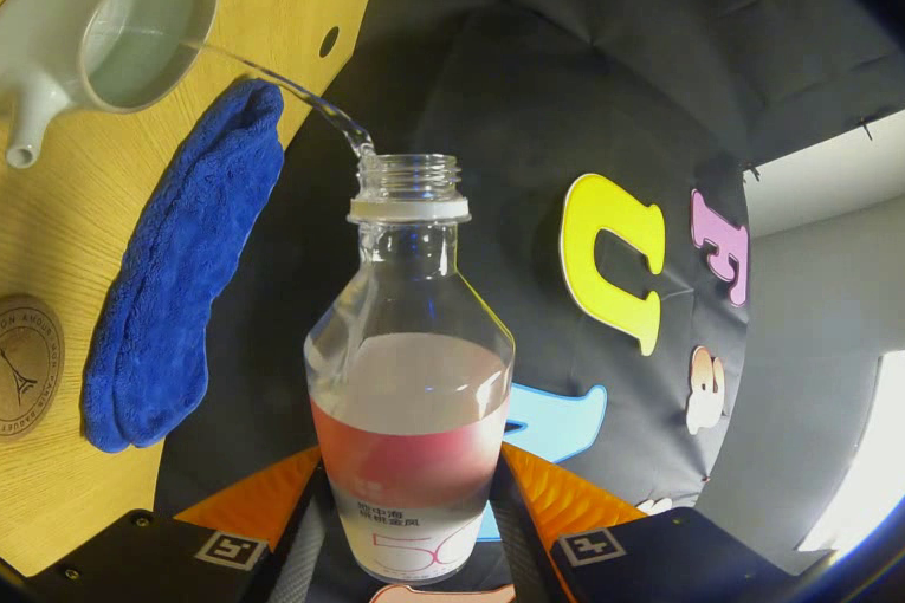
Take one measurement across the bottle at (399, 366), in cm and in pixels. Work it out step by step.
True size ≈ 5.3 cm
Opposite edges: (304, 357), (510, 378)
Size in pixels = √((510 - 304)² + (378 - 357)²) = 207 px
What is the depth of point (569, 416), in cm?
54.7
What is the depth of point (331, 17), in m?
0.405
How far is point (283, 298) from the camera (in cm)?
48.7
